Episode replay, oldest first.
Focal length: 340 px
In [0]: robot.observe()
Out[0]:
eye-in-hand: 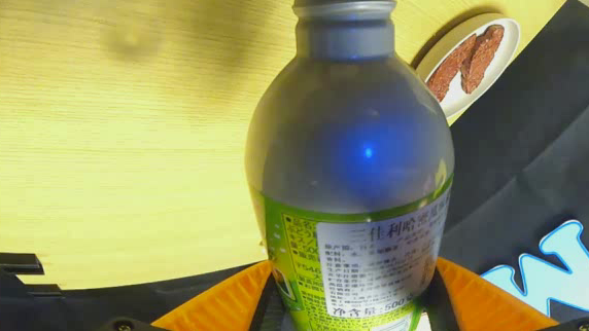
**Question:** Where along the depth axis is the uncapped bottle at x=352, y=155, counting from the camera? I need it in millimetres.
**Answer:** I'd estimate 76 mm.

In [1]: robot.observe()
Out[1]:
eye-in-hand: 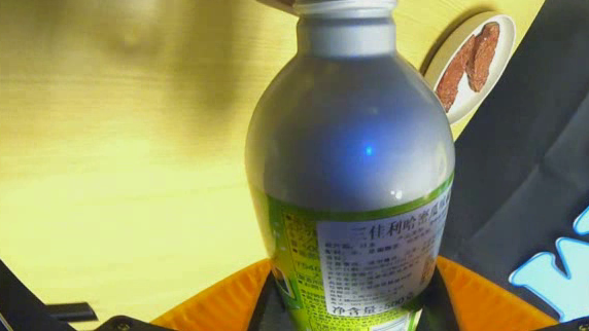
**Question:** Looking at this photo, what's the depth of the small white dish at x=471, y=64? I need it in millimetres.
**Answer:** Its depth is about 406 mm.

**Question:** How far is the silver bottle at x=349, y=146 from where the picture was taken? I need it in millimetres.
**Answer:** 76 mm.

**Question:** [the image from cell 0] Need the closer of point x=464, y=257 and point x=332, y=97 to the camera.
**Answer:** Point x=332, y=97 is the nearer one.

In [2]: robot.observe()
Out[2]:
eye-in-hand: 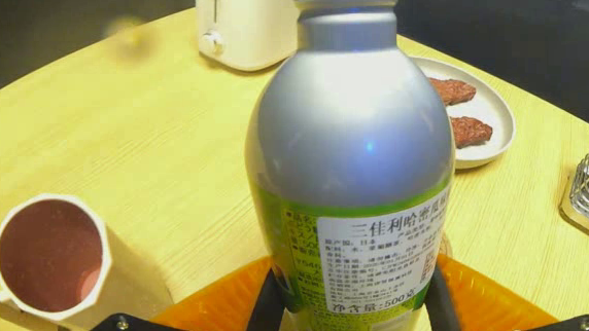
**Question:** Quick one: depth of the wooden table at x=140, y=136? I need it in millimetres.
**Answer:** The depth is 352 mm.

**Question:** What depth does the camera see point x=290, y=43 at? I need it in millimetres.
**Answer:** Maybe 438 mm.

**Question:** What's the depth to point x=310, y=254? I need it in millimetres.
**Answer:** 93 mm, roughly.

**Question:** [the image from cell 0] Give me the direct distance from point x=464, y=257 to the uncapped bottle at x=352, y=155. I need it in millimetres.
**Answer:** I get 751 mm.

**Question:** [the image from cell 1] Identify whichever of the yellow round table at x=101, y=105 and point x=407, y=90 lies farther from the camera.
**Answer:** The yellow round table at x=101, y=105 sits farther back.

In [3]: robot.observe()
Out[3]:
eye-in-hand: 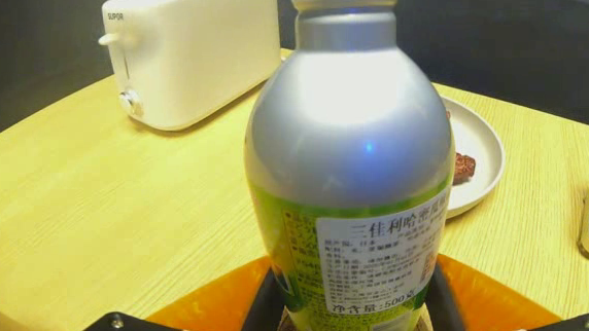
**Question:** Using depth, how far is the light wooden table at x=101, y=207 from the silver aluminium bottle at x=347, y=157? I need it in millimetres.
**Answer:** My estimate is 290 mm.

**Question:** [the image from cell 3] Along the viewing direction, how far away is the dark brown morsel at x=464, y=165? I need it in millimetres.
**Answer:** 235 mm.

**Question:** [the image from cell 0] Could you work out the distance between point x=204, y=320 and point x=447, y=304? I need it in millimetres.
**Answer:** About 83 mm apart.

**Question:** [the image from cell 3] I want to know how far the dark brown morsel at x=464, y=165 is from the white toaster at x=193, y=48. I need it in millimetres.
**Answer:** Close to 300 mm.

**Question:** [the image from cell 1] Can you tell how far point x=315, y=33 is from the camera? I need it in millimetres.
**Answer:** Estimated at 79 mm.

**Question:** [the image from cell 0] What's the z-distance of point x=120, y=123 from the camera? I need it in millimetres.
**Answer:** 259 mm, roughly.

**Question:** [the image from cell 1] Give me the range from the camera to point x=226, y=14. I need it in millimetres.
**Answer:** 217 mm.

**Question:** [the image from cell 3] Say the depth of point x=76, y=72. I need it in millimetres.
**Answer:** The camera is 742 mm from point x=76, y=72.

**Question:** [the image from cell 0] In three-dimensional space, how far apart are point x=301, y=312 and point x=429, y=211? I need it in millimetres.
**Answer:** It's about 69 mm.

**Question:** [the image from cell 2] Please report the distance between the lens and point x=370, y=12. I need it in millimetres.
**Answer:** Around 74 mm.

